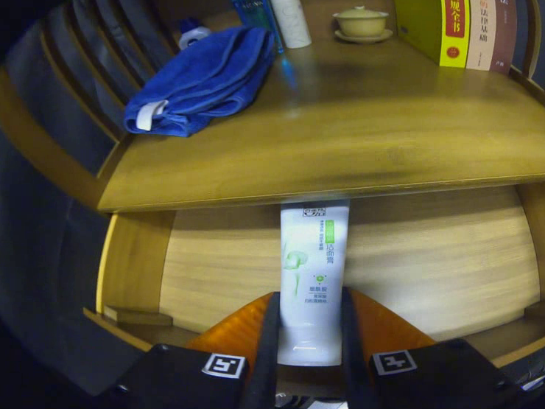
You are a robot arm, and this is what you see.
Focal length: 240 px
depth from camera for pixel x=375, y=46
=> 9.8 in
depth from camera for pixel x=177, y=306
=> 11.3 in
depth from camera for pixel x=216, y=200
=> 7.2 in
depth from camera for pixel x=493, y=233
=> 7.2 in
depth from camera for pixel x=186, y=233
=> 13.2 in
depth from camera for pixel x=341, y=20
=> 9.3 in
